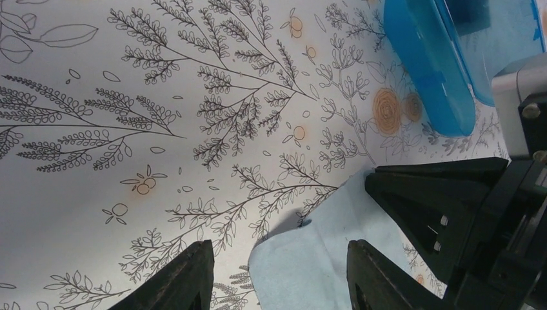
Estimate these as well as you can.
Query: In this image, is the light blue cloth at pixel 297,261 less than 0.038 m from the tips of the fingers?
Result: No.
